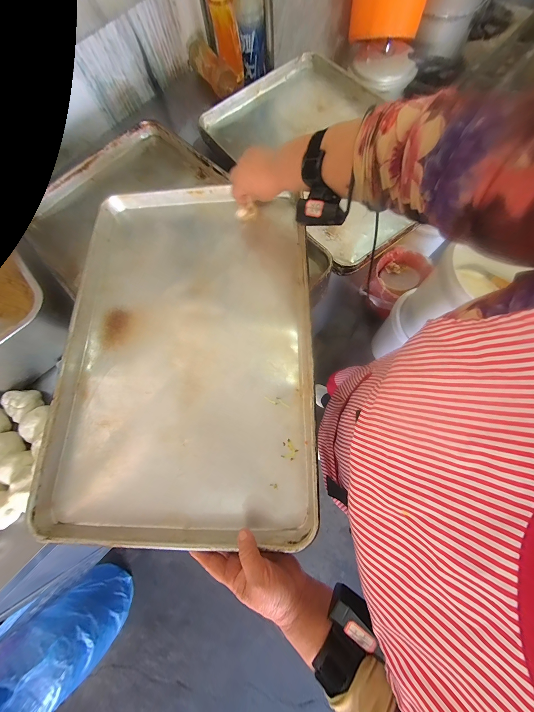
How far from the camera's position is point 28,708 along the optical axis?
0.720 meters

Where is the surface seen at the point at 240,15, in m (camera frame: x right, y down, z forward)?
(-0.061, -0.798, 0.574)

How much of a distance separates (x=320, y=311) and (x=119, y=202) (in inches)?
41.26

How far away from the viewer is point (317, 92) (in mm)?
689

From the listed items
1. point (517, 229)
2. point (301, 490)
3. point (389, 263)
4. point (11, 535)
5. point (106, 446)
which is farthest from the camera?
point (389, 263)

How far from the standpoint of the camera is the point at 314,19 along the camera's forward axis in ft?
3.173

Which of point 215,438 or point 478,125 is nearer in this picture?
point 478,125

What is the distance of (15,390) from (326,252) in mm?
695

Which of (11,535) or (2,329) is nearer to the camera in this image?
(2,329)

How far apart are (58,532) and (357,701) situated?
39.9 cm

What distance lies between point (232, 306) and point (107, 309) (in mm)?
234

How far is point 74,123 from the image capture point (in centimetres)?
70.3

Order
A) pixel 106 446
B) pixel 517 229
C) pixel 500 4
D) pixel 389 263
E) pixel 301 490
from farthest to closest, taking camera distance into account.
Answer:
pixel 500 4, pixel 389 263, pixel 106 446, pixel 301 490, pixel 517 229

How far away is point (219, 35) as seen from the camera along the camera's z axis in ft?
2.178

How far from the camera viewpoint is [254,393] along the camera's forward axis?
1.287 ft

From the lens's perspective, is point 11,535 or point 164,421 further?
point 11,535

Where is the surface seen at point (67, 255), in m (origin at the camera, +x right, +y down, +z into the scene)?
(-0.429, -0.216, 0.528)

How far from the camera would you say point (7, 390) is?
0.513m

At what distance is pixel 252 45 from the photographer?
62.0cm

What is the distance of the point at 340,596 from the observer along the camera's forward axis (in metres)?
0.260

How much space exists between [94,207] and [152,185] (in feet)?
0.462

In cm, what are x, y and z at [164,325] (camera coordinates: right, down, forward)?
(-18.4, -5.5, 43.8)

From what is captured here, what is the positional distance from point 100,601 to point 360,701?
49.27 inches
